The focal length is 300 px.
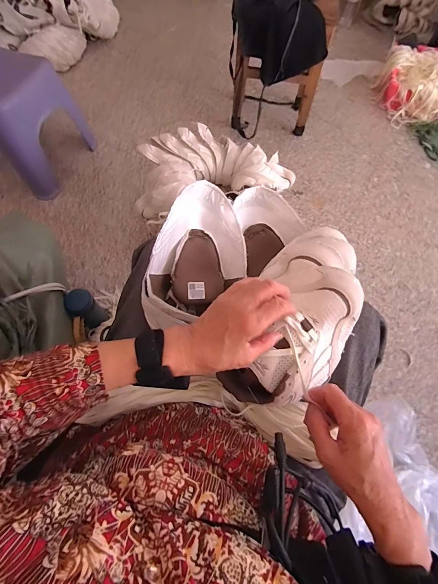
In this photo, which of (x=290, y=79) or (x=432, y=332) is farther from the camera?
(x=290, y=79)

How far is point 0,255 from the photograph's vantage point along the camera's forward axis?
65.7 centimetres

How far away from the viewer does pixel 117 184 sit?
1.15 meters

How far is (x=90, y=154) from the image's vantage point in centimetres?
120.0

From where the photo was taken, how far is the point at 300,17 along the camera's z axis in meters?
0.96

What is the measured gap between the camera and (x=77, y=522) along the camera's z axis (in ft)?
0.77

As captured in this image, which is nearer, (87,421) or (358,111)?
(87,421)

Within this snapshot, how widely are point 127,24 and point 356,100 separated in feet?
3.91

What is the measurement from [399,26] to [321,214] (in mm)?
1247

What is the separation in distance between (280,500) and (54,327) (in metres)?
0.63

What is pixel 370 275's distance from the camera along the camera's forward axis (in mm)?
1049

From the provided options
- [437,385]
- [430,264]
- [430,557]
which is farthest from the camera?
[430,264]

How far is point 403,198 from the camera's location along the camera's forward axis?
117.4cm

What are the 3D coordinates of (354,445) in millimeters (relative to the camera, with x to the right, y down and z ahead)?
(135, 153, 301)

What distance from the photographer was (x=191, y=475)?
31.4cm

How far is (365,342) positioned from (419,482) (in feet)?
1.80

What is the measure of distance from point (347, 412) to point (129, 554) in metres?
0.23

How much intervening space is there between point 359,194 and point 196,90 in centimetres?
86.0

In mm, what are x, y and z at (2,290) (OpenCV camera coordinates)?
(-467, -4, 654)

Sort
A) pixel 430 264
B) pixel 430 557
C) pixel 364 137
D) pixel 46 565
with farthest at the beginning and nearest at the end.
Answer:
pixel 364 137 > pixel 430 264 > pixel 430 557 > pixel 46 565

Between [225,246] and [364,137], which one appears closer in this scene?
[225,246]

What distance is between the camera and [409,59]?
4.328ft

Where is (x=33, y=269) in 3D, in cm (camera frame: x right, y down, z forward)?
(-43.3, -5.2, 71.1)
